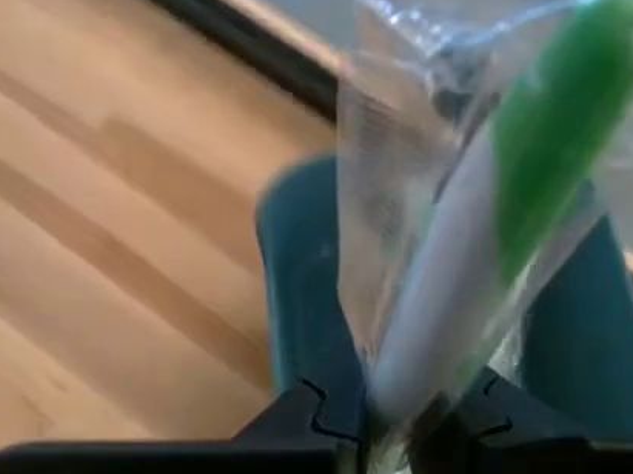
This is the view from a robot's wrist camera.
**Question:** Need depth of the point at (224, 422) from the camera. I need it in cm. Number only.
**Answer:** 23.2

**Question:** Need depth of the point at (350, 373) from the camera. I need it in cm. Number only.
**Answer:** 7.5

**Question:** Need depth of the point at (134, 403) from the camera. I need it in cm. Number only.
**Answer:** 23.2

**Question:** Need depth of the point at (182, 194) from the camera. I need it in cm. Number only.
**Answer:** 26.7

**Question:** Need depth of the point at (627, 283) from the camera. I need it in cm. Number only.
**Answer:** 18.7

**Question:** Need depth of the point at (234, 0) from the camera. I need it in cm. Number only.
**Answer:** 29.6

